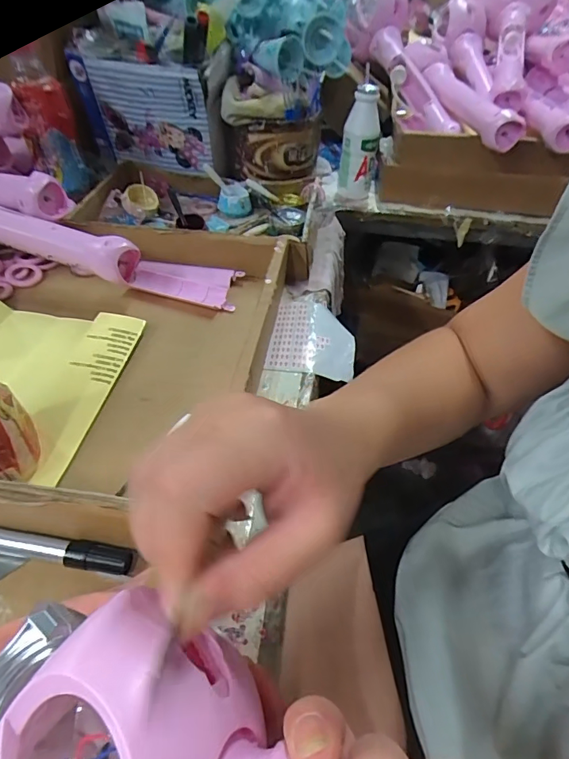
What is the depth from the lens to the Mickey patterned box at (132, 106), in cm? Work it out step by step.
Edges: (71, 72), (198, 72)
Actual span parallel to the image plane ≈ 16.6 cm
Span in pixels = 198 - 71 = 127 px
Focal length ≈ 450 px
Distance from the camera = focal length × actual span / span in pixels = 450 × 16.6 / 127 = 58.8 cm
